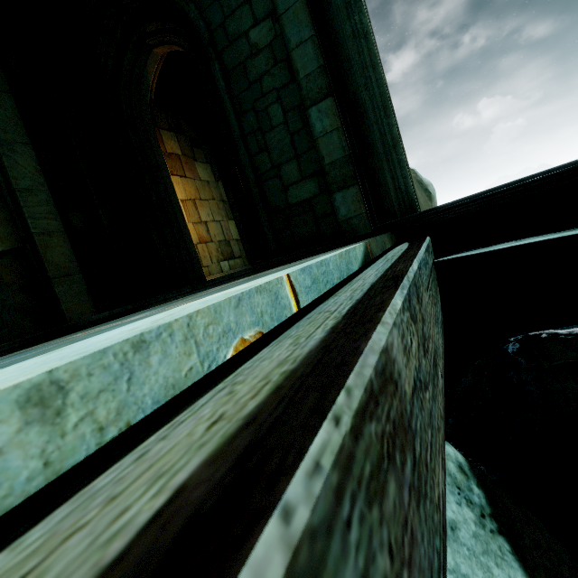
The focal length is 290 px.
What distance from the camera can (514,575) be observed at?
1389mm

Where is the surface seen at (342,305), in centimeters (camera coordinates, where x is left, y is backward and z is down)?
(-21, -110, 6)

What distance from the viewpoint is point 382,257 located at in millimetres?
2494

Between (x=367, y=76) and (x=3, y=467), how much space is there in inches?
190

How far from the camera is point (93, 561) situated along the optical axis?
0.95 feet

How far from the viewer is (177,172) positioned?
30.1 ft

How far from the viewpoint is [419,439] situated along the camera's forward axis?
0.76m

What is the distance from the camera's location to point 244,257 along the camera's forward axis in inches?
439

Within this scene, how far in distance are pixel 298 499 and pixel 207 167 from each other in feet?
37.9

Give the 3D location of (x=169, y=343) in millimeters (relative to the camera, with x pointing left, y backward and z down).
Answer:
(297, -717, 136)

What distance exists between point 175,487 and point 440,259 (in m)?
3.04

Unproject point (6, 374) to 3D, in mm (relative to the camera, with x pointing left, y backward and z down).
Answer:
(681, -697, 206)

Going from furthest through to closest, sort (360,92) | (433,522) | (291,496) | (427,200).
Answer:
(427,200) → (360,92) → (433,522) → (291,496)

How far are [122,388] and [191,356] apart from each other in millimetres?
189

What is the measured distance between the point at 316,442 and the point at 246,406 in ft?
0.63

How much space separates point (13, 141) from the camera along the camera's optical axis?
16.0ft

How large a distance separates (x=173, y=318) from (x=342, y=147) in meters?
3.85

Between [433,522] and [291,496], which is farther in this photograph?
[433,522]

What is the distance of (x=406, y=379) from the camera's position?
0.79 meters

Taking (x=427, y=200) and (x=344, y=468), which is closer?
(x=344, y=468)

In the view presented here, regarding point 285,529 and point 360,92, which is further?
point 360,92

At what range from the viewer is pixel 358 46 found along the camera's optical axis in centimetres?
381

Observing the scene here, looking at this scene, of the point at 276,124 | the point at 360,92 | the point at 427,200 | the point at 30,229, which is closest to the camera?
the point at 360,92
